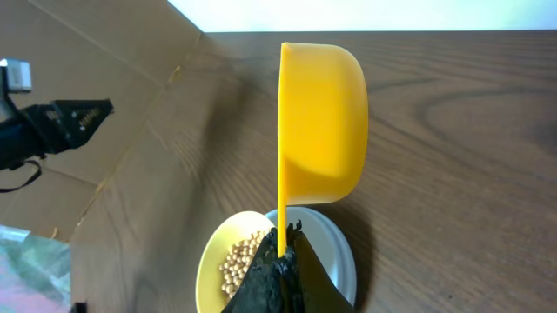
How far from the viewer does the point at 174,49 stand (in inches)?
35.62

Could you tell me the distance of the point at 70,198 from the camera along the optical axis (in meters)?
0.881

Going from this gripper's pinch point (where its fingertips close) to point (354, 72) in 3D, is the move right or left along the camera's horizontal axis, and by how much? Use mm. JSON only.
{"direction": "right", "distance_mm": 27}

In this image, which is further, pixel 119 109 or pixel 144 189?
pixel 119 109

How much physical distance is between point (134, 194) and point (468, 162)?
0.715 m

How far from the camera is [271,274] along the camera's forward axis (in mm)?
67

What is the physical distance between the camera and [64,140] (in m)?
0.381

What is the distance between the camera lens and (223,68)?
2.313 feet

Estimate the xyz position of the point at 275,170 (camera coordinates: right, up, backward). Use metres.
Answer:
(-0.001, -0.023, -0.419)

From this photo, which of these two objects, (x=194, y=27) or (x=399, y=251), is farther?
(x=194, y=27)

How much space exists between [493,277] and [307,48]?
23.2cm

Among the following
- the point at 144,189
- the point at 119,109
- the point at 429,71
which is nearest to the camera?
the point at 429,71

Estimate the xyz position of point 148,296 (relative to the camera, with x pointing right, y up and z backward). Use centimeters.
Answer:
(-22.3, -24.9, -49.1)

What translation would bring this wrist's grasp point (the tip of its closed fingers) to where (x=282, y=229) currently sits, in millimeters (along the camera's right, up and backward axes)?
(2, 13, 14)

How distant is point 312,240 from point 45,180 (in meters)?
0.901

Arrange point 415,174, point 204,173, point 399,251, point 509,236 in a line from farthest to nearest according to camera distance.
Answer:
point 204,173 > point 415,174 > point 399,251 > point 509,236

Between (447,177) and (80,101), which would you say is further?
(80,101)

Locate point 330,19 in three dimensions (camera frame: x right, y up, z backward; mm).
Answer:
(88, 218, -453)

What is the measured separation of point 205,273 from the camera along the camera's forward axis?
0.991 feet

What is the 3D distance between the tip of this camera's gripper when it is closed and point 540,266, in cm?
21.9

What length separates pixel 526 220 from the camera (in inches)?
8.44

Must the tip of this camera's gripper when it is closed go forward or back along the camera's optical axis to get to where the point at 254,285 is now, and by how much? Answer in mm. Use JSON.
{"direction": "back", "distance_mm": 32}

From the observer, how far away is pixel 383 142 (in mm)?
323

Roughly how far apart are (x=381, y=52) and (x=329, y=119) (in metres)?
0.347

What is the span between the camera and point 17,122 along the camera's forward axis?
0.369m

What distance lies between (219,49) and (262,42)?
7.73 inches
